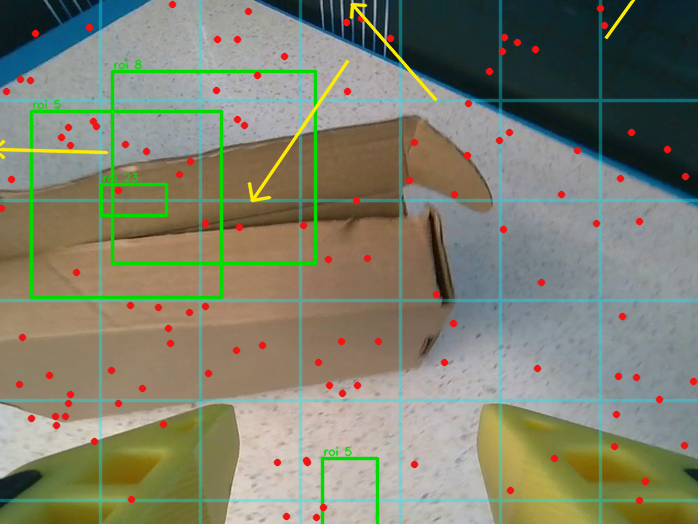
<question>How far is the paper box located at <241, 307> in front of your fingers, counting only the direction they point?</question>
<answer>3.9in</answer>
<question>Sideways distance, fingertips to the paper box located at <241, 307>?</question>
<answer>left 2.0in</answer>
